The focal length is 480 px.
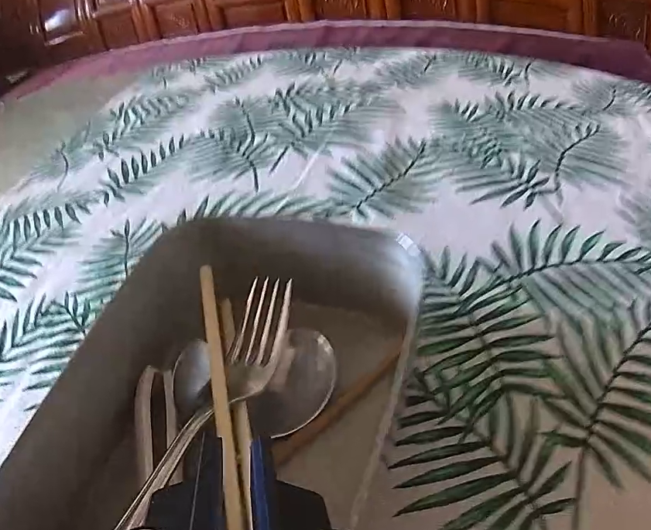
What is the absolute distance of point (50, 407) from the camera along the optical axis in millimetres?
149

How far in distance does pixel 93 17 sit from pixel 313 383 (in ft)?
5.09

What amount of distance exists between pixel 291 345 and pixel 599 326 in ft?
0.51

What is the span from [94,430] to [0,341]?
0.14 metres

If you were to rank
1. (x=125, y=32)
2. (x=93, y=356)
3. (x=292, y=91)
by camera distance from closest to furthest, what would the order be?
1. (x=93, y=356)
2. (x=292, y=91)
3. (x=125, y=32)

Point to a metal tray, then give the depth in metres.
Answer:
[84, 429], 0.165 metres

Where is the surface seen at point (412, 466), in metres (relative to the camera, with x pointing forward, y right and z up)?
(0.174, 0.036, -0.077)

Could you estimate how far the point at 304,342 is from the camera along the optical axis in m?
0.21

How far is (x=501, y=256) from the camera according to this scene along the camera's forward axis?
0.839ft

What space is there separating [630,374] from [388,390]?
122mm

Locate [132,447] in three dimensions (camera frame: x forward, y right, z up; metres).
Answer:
(0.186, -0.084, -0.080)

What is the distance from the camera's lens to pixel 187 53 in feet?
3.44

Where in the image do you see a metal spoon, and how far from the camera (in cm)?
(309, 359), 20.5 cm

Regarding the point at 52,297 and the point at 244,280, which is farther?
the point at 52,297

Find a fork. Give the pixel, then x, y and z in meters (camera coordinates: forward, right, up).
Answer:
[265, 321], at (0.205, -0.026, -0.024)

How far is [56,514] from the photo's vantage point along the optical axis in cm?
14.7

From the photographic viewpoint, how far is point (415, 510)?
0.16 m

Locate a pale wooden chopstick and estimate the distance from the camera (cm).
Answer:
(215,366), 18.5 cm

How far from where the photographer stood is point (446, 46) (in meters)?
0.85

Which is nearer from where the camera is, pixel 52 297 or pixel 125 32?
pixel 52 297

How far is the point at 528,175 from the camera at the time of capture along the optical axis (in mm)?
312
